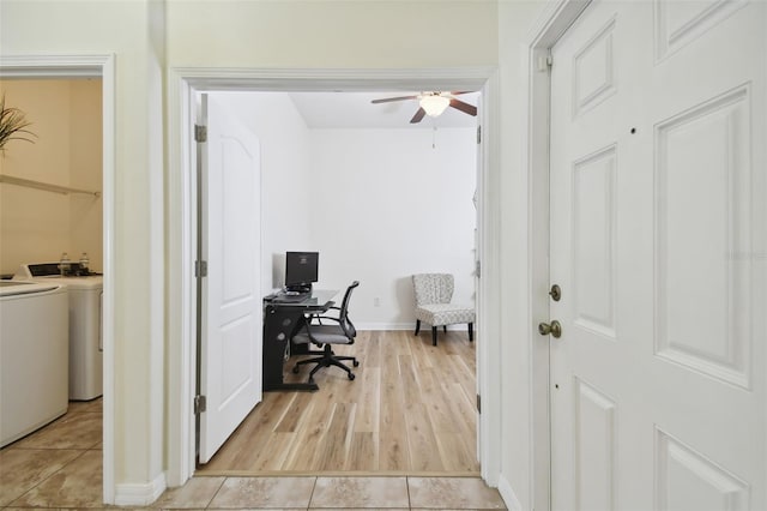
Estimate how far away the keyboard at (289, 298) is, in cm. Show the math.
Edges: (273, 298), (308, 298)
Real size ≈ 33.6 cm
Apparent size = 308 − 273 = 35 px
Focal length ≈ 350 px
Distance from the camera = focal length × real size / apparent size = 350 × 33.6 / 35 = 336.0 cm
